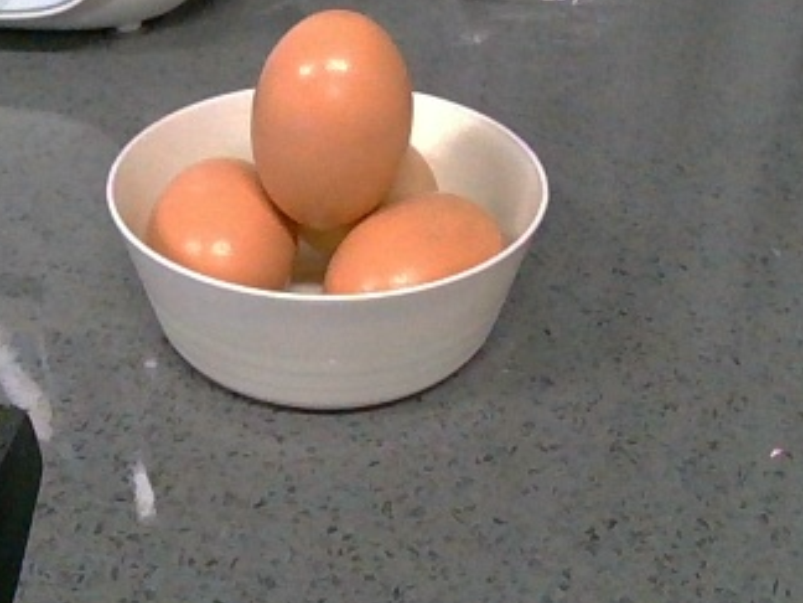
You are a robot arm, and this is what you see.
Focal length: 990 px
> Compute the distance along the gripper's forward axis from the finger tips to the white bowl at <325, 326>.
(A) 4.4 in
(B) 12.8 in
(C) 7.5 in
A
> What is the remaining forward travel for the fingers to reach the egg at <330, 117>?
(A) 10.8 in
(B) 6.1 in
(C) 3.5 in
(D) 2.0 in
B
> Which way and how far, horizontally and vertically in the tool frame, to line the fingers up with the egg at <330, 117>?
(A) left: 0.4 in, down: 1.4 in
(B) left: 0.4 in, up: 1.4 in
A
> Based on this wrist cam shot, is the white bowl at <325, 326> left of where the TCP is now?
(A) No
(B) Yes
B
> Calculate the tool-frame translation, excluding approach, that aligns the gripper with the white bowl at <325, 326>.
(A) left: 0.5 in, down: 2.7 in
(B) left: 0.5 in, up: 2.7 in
A
